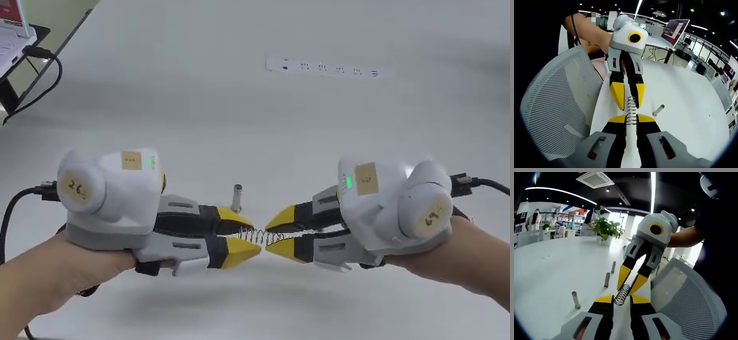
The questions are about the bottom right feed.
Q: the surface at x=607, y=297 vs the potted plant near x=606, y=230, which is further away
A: potted plant near x=606, y=230
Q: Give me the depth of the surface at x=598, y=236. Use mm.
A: 886
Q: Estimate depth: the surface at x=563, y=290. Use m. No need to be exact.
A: 0.16
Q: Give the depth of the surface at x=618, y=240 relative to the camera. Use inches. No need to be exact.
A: 66
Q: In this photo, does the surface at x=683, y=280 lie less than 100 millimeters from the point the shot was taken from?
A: nope
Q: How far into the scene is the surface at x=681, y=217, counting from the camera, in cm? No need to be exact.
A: 311
